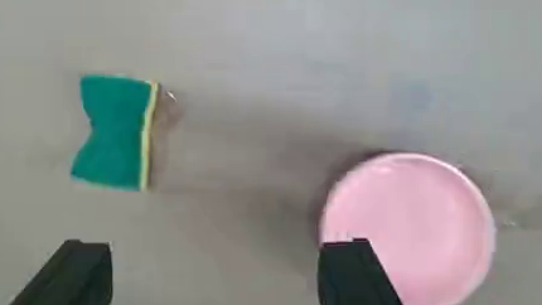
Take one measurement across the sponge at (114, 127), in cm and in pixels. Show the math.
True span ~ 10.6 cm
Edges: (108, 185), (120, 77)
Span in pixels = sqrt((120 - 108)**2 + (185 - 77)**2) = 109 px
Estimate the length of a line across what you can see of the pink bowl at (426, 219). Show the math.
True span ~ 13.2 cm
Edges: (347, 174), (484, 277)
Span in pixels = sqrt((484 - 347)**2 + (277 - 174)**2) = 171 px
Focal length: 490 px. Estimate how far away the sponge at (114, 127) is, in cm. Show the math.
Distance = focal length * true span / span in pixels = 490 * 10.6 / 109 = 47.7 cm
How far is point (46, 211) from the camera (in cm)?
49.1
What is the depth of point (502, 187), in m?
0.437
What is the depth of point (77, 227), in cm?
48.8
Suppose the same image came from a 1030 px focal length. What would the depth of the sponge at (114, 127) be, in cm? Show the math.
Distance = focal length * true span / span in pixels = 1030 * 10.6 / 109 = 100.2 cm
